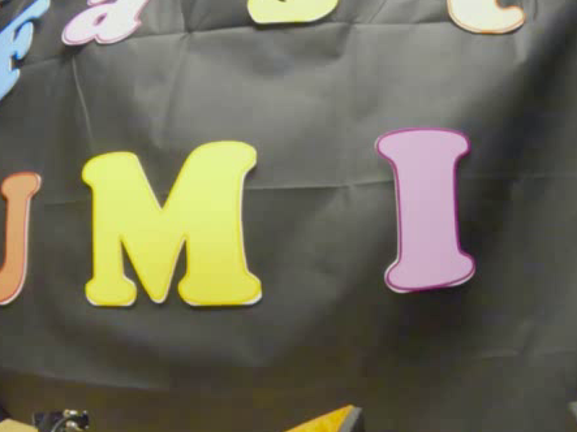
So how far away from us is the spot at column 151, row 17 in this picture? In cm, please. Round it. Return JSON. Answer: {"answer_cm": 77}
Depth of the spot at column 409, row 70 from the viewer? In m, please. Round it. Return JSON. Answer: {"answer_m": 0.71}
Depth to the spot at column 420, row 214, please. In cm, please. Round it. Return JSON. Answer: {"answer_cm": 65}
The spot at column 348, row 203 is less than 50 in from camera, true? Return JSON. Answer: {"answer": true}
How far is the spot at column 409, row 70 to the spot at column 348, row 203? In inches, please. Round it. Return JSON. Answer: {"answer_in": 12}
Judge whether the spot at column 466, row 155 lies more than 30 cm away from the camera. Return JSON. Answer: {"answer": true}
